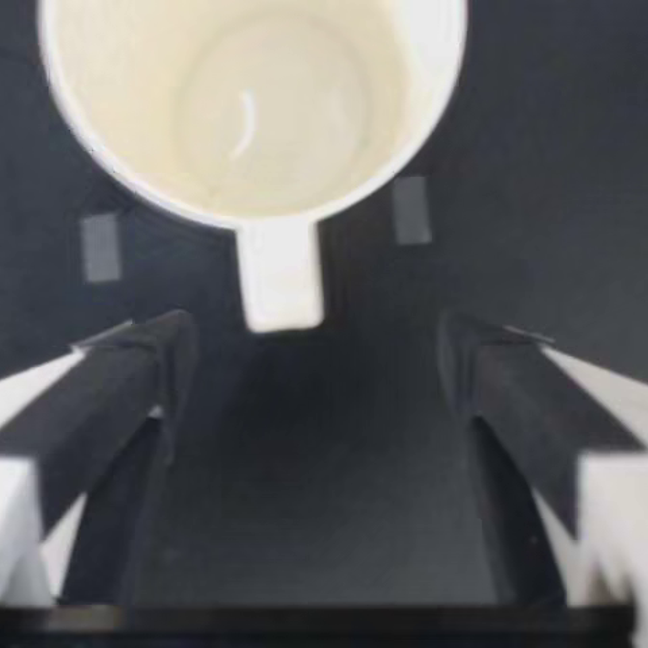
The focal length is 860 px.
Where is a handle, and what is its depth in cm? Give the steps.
Pixel: (278, 250)
Edges: (240, 278), (321, 271)
Size in the image = √((321 - 240)² + (278 - 271)²) = 81 px
True size ≈ 1.7 cm
Distance = focal length · true size / size in the image = 860 · 1.7 / 81 = 18.0 cm
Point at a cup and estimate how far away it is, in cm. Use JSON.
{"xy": [251, 118], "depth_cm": 24.7}
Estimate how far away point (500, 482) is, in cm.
10.4
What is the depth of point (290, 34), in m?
0.246
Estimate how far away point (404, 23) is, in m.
0.205
